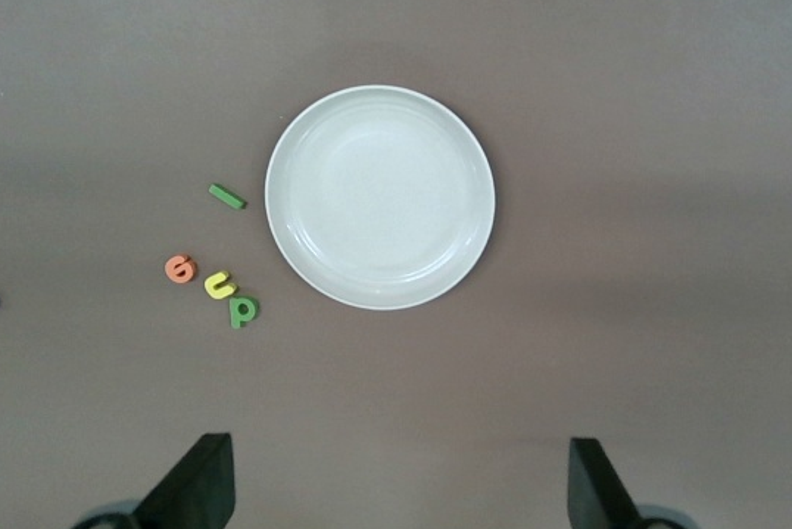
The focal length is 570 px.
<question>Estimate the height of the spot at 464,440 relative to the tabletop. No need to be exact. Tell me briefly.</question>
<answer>Its height is 0mm.</answer>
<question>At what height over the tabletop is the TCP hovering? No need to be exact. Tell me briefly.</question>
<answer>I'd estimate 366mm.</answer>
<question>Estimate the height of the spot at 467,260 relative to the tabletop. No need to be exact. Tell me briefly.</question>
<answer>Its height is 20mm.</answer>
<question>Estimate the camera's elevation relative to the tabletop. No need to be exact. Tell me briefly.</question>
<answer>It's 505mm up.</answer>
